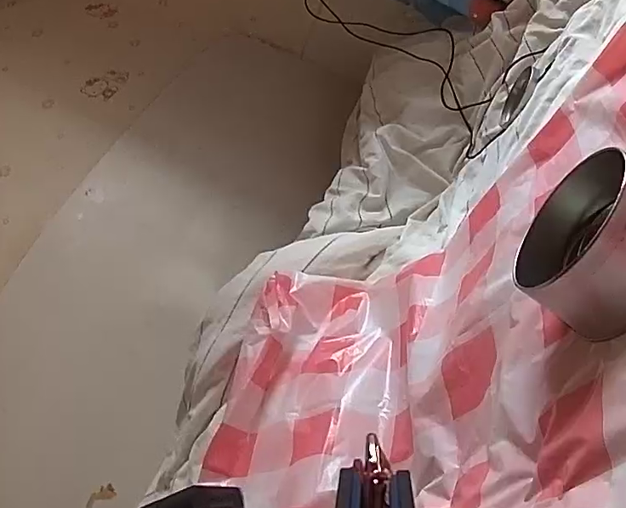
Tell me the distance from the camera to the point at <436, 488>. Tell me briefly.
The depth is 0.353 m.
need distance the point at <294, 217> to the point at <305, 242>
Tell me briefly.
It's about 0.412 m.
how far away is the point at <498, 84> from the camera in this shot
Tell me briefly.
Depth: 0.813 m.
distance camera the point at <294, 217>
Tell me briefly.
I'd say 1.168 m.
